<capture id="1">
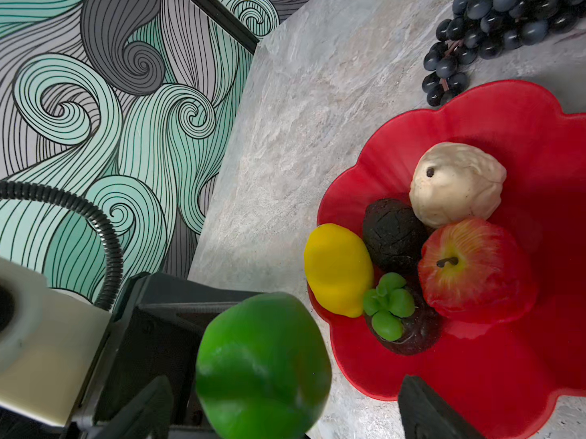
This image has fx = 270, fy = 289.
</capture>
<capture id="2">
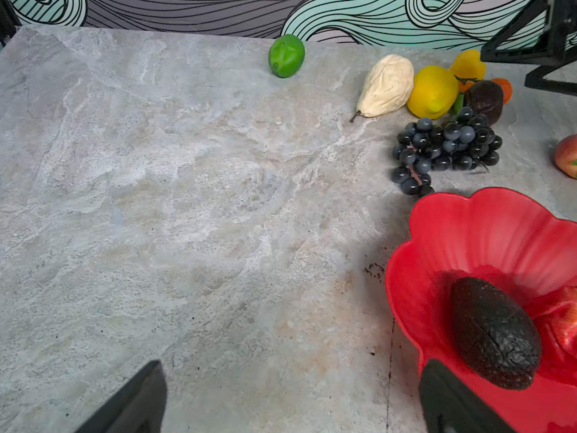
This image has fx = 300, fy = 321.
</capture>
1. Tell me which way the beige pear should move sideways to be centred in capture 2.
Left
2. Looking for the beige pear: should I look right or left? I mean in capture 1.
Right
